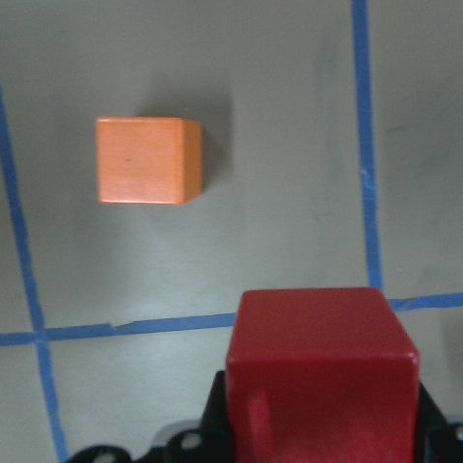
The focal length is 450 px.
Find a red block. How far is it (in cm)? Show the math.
Position in the image: (322, 373)
Opposite edges: (227, 375), (417, 375)
Size in pixels = 417 − 227 = 190 px
Real size ≈ 5.3 cm
Distance = focal length × real size / size in pixels = 450 × 5.3 / 190 = 12.6 cm
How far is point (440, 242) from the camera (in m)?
0.301
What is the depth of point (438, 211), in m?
0.298
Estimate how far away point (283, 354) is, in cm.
12.5
